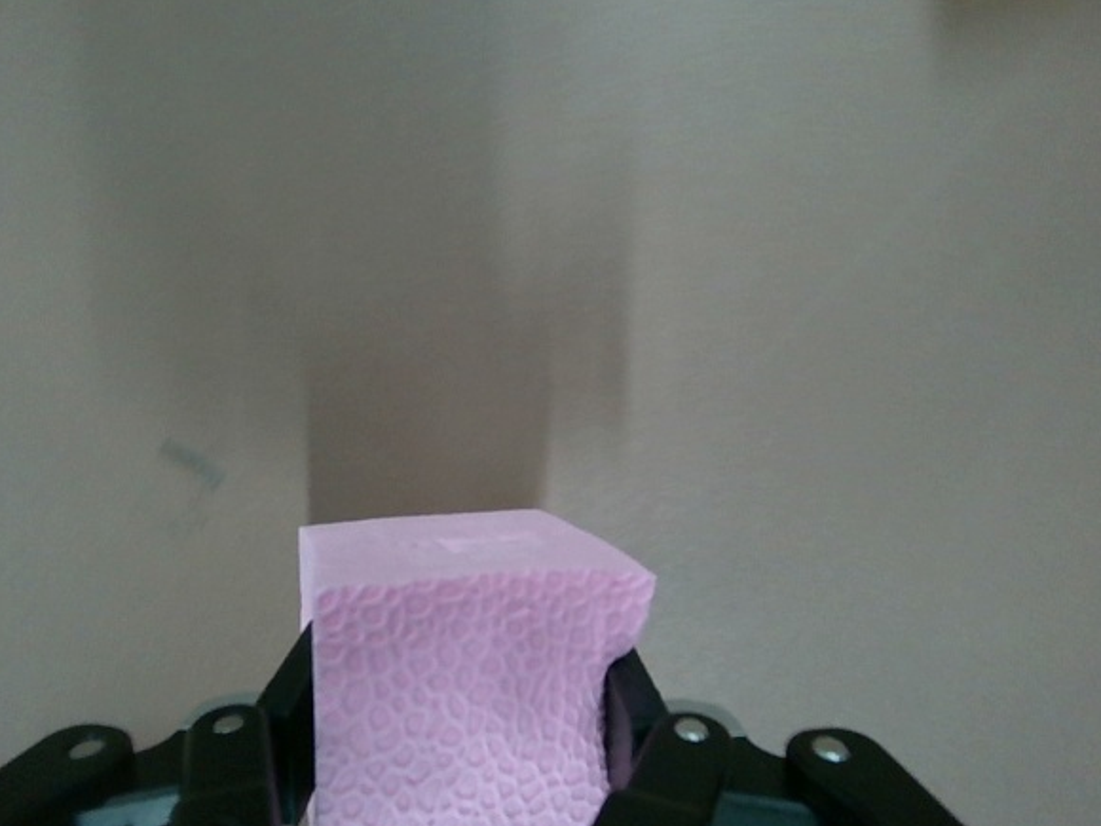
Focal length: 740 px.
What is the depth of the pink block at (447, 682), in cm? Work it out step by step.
Actual size ≈ 5.2 cm
Edges: (316, 682), (600, 682)
Size in the image = 600 - 316 = 284 px
Distance from the camera = focal length × actual size / size in the image = 740 × 5.2 / 284 = 13.5 cm
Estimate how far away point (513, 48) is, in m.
0.197
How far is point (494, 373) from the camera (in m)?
0.210
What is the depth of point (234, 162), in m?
0.201
